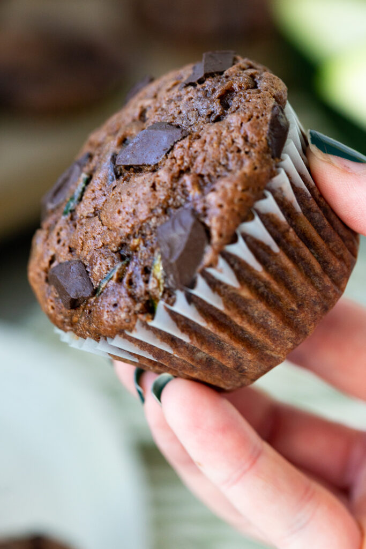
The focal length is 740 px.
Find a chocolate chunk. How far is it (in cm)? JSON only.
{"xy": [181, 246], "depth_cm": 14.8}
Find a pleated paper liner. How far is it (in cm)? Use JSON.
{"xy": [251, 288], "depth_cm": 16.0}
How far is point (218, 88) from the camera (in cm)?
16.4
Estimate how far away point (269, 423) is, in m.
0.229
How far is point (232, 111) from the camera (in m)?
0.161
